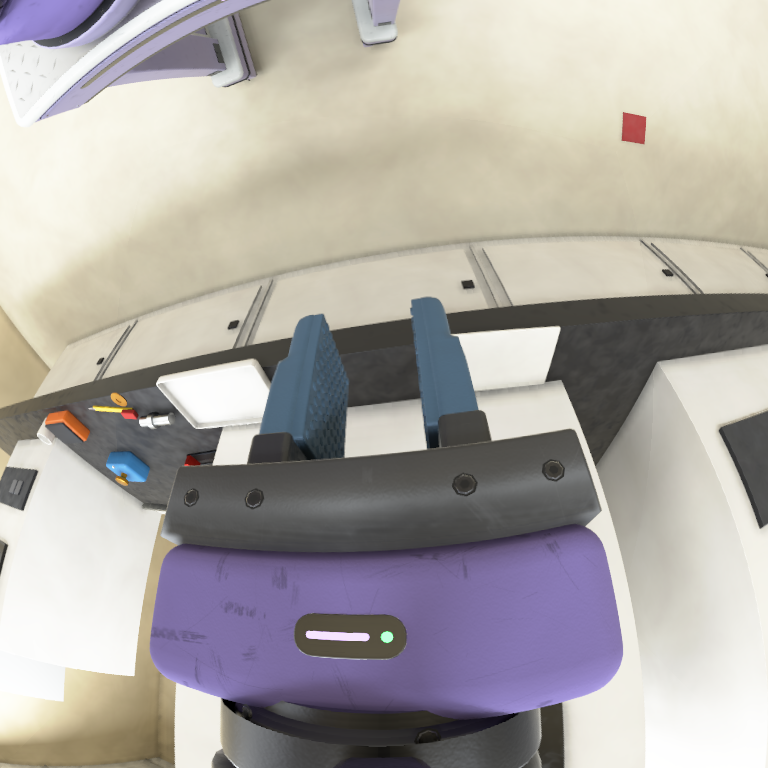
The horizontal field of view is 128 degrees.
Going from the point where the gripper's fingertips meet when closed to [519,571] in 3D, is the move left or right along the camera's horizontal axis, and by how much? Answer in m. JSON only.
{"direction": "right", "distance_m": 0.025}

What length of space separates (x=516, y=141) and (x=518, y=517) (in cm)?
141.3

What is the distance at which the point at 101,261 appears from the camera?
1272mm

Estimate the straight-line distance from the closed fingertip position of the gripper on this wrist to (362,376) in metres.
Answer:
0.546

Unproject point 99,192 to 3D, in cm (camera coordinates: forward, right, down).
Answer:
(100.5, -129.7, -87.3)

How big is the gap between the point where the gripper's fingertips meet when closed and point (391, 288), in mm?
1090

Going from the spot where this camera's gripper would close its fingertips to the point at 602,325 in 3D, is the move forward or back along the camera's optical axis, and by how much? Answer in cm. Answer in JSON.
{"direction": "forward", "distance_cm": 44.2}

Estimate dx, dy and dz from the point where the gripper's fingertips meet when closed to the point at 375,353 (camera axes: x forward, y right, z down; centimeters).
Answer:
(49.9, -1.3, -4.1)

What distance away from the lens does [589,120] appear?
882mm

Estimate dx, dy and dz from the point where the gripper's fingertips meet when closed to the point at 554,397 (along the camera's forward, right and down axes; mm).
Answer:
(533, 363, 44)

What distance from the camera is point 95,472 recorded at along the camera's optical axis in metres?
1.071

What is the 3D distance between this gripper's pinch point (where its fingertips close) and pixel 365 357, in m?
0.508

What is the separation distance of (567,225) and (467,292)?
26.89 inches

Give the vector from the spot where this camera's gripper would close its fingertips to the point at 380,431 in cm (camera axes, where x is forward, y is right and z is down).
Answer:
(56.1, -0.4, 11.1)

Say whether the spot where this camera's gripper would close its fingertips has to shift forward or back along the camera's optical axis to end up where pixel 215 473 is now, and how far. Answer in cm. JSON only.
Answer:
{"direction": "back", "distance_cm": 5.8}

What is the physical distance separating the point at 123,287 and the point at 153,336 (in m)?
0.443

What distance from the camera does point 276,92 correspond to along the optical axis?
0.856 m

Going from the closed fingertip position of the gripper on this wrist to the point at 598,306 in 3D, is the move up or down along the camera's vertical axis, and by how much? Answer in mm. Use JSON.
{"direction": "up", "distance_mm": 145}

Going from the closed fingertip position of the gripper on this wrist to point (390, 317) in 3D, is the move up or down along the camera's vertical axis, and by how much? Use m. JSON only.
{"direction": "up", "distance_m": 0.193}

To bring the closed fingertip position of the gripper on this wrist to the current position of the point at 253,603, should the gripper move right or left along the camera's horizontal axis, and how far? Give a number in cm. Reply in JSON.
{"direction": "left", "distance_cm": 2.1}
